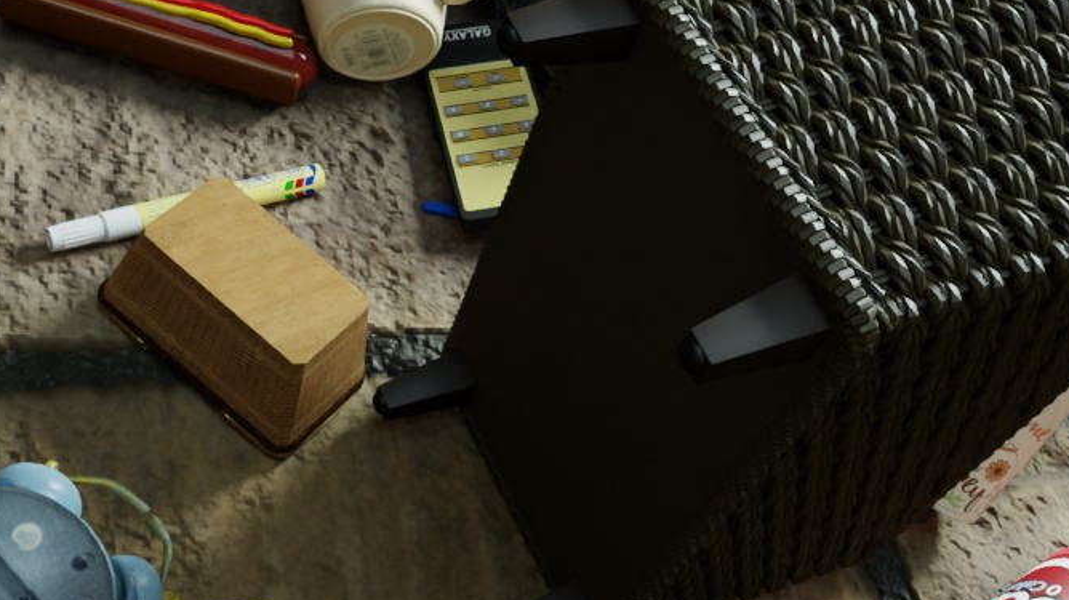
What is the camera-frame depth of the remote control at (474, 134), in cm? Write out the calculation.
Opposite edges: (481, 22), (481, 221)
True size parallel to the image plane ≈ 10.4 cm
Size in the image = 221 - 22 = 199 px
Focal length ≈ 1470 px
Depth = focal length × true size / size in the image = 1470 × 10.4 / 199 = 76.8 cm
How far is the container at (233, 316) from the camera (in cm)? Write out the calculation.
Opposite edges: (148, 224), (347, 399)
True size parallel to the image plane ≈ 11.4 cm
Size in the image = √((347 - 148)² + (399 - 224)²) = 265 px
Depth = focal length × true size / size in the image = 1470 × 11.4 / 265 = 63.2 cm
